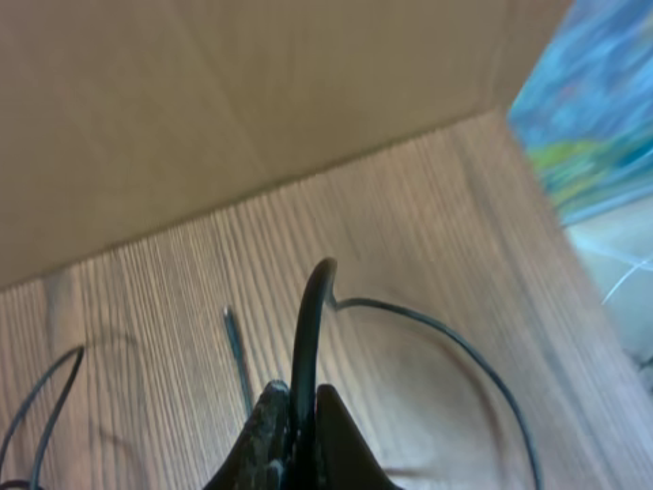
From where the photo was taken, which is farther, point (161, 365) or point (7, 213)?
point (161, 365)

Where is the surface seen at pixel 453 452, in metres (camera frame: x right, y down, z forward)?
(0.090, 0.147, 0.315)

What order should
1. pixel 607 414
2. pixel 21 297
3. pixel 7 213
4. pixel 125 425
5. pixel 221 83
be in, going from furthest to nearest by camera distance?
1. pixel 21 297
2. pixel 125 425
3. pixel 607 414
4. pixel 7 213
5. pixel 221 83

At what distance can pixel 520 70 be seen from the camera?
32.8cm

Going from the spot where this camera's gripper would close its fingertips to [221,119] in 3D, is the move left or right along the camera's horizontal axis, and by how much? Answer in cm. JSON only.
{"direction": "left", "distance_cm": 6.1}

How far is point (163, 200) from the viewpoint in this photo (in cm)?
33.6

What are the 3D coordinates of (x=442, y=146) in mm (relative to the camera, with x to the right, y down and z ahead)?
(98, -83, 375)

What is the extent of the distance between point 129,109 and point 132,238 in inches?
6.90

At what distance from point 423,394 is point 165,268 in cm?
23.5

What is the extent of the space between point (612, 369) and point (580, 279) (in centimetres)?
6.6

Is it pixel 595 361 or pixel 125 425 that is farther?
pixel 125 425

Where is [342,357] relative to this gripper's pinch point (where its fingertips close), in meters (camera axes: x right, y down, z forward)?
(0.015, 0.052, 0.247)

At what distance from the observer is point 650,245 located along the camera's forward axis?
44.19 inches

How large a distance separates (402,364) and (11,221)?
0.294 m

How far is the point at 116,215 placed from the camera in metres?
0.331

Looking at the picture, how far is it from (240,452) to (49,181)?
0.263m

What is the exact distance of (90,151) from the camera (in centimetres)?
25.1

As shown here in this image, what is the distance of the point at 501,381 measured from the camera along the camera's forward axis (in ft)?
1.056

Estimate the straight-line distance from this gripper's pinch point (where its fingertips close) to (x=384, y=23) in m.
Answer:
0.213

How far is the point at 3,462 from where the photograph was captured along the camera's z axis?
353 millimetres

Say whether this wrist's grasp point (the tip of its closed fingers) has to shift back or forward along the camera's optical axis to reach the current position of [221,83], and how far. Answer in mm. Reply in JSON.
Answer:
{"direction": "forward", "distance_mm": 141}

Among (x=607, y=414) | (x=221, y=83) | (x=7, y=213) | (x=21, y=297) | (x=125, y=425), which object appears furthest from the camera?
(x=21, y=297)

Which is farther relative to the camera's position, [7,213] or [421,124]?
[421,124]

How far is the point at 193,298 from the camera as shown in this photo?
1.209ft

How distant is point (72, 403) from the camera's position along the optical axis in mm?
359

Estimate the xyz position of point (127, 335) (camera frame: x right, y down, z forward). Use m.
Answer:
(-0.169, 0.077, 0.368)

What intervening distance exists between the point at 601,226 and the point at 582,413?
100.5 centimetres
